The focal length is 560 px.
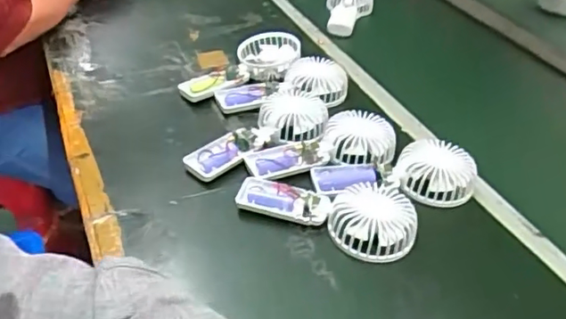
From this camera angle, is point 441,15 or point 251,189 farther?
point 441,15

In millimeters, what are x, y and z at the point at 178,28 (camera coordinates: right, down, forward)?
(-168, -212, 898)

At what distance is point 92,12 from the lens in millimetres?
911

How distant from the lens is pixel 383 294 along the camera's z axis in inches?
20.38

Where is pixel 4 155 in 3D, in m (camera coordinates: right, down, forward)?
(-0.454, -0.007, 0.905)

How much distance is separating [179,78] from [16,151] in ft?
1.08

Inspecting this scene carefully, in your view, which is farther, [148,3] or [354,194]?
[148,3]

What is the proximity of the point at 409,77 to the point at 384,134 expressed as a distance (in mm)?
490

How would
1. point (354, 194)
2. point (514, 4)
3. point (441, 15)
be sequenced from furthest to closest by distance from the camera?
point (514, 4), point (441, 15), point (354, 194)

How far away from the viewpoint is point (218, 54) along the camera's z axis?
84.1 cm

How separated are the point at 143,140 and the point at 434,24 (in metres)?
0.66

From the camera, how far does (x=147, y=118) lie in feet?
2.35

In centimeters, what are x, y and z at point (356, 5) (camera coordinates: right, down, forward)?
(13.9, -28.8, 104.9)

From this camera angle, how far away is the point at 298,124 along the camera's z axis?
0.69 meters

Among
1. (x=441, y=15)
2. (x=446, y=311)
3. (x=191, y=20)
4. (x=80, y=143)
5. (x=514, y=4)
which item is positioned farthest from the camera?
(x=514, y=4)

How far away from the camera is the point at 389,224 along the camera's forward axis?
1.816 ft

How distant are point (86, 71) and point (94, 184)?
242 mm

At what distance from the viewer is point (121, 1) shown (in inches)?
37.11

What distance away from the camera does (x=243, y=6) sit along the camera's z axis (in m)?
0.98

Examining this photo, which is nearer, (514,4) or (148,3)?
(148,3)

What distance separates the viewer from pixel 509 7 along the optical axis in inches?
52.93

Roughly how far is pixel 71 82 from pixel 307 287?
0.46 m

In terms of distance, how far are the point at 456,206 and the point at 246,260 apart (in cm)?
24.4
